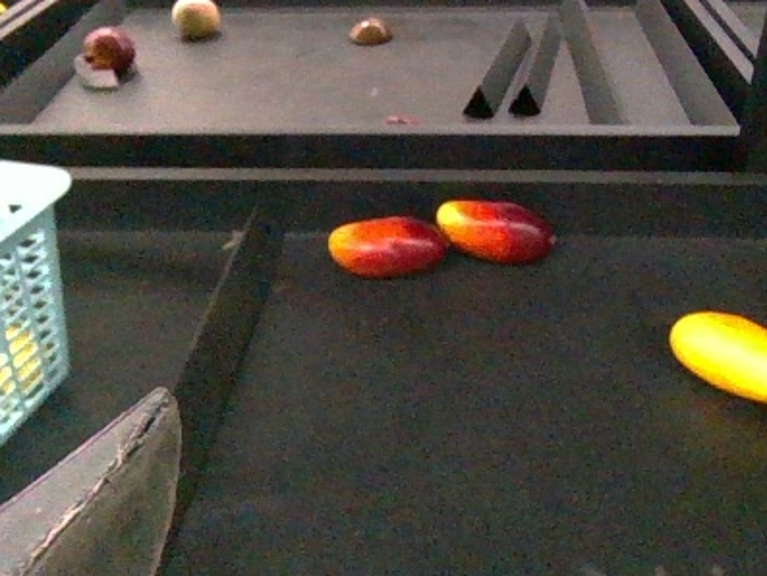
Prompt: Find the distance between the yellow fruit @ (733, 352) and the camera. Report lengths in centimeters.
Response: 63.6

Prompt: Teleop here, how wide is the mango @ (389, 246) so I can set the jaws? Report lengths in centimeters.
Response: 6.4

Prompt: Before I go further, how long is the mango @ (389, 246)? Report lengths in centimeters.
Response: 12.3

